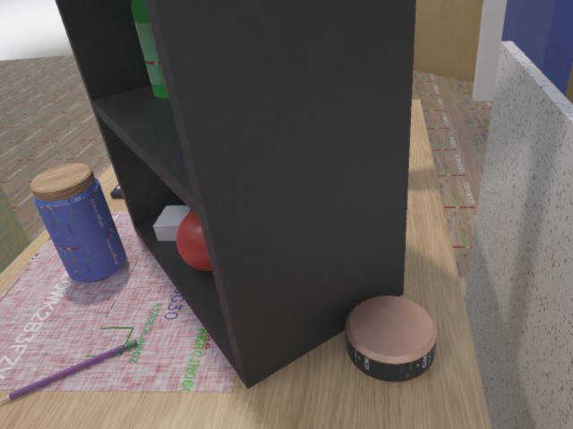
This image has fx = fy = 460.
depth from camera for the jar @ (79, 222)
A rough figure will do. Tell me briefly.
54 cm.
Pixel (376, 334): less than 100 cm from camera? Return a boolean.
true
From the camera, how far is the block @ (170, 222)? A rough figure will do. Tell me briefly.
I'd estimate 62 cm.
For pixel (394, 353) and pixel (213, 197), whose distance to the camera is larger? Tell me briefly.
Pixel (394, 353) lies farther out.
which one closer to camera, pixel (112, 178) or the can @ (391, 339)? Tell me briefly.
The can @ (391, 339) sits closer.
